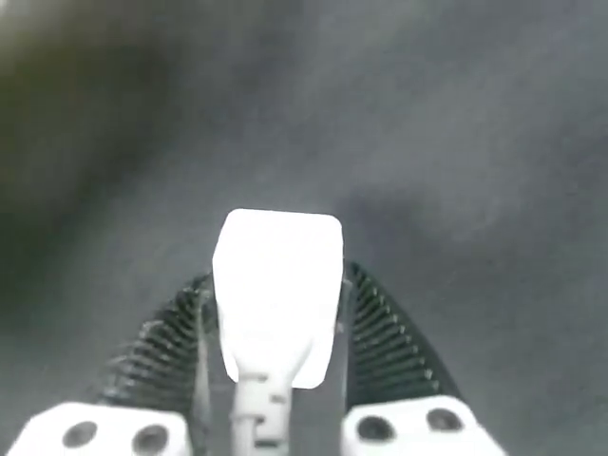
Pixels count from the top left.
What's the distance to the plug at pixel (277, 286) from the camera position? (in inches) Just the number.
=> 4.6
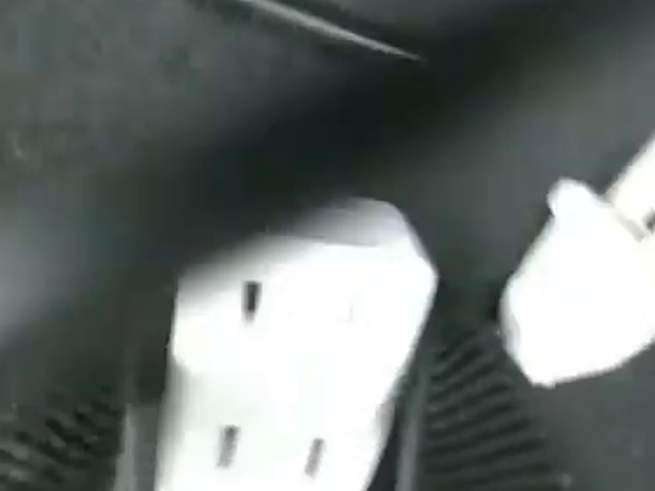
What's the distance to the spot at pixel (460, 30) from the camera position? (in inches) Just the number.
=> 3.9
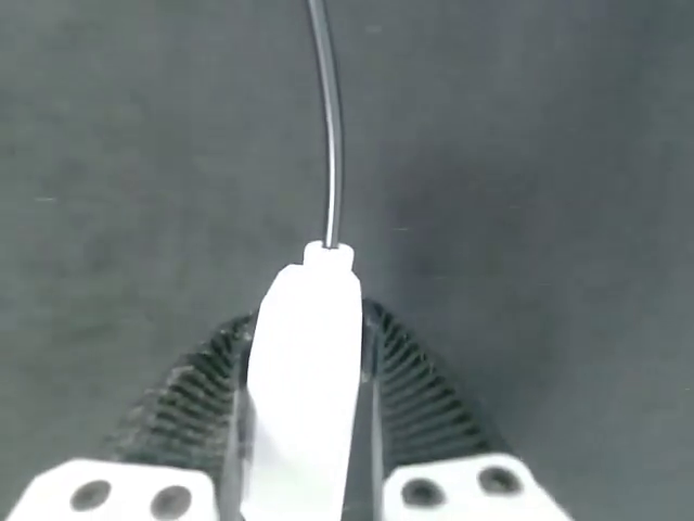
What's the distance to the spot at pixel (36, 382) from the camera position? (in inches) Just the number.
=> 7.0
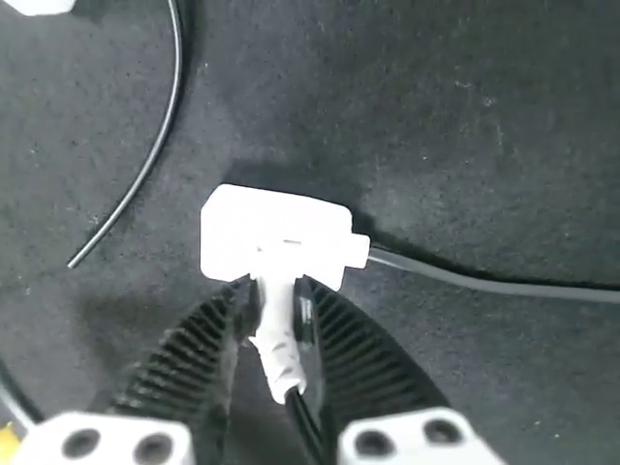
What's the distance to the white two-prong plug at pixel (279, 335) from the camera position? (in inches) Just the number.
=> 4.8
